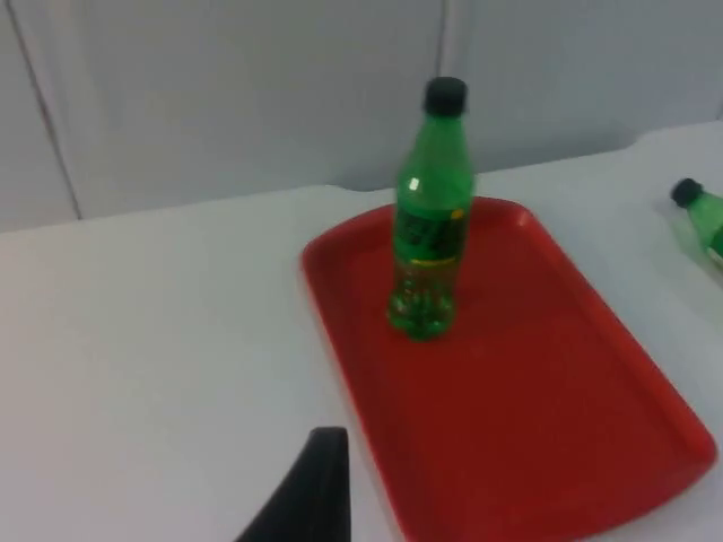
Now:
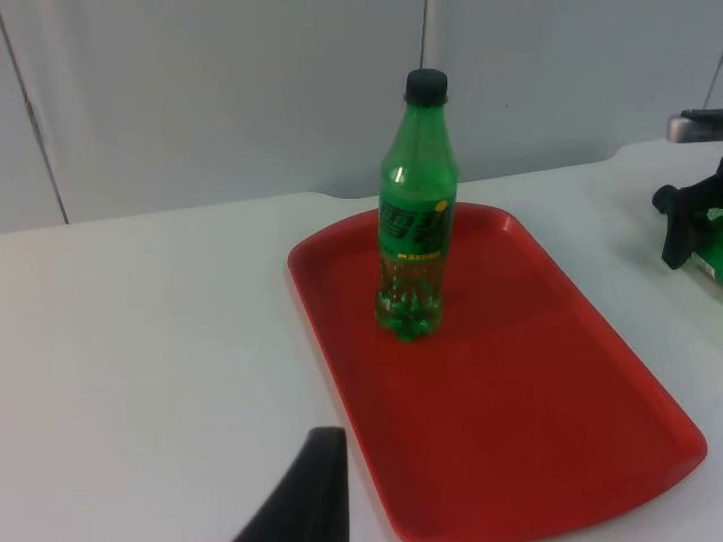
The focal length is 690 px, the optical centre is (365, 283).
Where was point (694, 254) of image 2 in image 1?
[709, 249]
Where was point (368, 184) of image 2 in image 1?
[384, 174]
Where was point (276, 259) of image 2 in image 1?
[288, 255]
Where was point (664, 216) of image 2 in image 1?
[684, 210]
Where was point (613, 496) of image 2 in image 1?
[624, 504]
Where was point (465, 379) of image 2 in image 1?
[478, 382]
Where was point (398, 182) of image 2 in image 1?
[414, 190]
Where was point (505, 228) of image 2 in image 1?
[521, 223]
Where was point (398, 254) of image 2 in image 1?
[412, 260]
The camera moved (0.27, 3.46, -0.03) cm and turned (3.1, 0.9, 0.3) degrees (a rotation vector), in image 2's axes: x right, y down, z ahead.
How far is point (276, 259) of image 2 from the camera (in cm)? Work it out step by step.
Match in image 1: (288, 255)
Lens distortion: small
Without the rotation = (288, 255) rotated by (-3.1, -0.9, -0.3) degrees = (277, 293)
Disparity in y = 293 - 259 = 34 px
Pixels from centre = 293 - 283 = 10 px
Depth = (focal length * move down - pixels from centre * move ahead) / disparity = (690 * 3.46 - 10 * (-0.03)) / 34 = (2387.4 - (-0.3)) / 34 = 2387.7 / 34 = 70.2 cm
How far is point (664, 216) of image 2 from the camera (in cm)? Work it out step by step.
Match in image 1: (684, 210)
Lens distortion: small
Without the rotation = (684, 210) rotated by (-3.1, -0.9, -0.3) degrees = (669, 246)
Disparity in y = 246 - 216 = 30 px
Pixels from centre = 246 - 283 = -37 px
Depth = (focal length * move down - pixels from centre * move ahead) / disparity = (690 * 3.46 - (-37) * (-0.03)) / 30 = (2387.4 - 1.11) / 30 = 2386.29 / 30 = 79.5 cm
